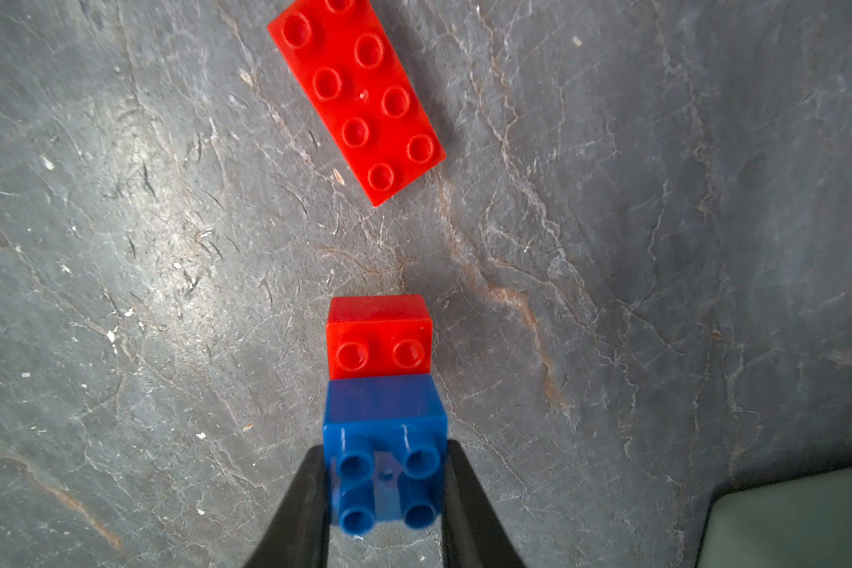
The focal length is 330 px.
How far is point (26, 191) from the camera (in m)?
0.132
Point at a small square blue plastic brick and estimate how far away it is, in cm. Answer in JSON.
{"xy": [385, 431], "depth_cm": 8.4}
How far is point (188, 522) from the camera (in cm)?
19.6
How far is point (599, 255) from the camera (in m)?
0.156
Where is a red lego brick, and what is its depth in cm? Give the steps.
Position in the image: (329, 35)
Endpoints: (319, 113), (400, 64)
Size in the image = sqrt((400 - 319)**2 + (113 - 64)**2) = 95 px
Actual size ~ 3.1 cm
Distance = focal length * actual size / size in the image = 330 * 3.1 / 95 = 10.8 cm
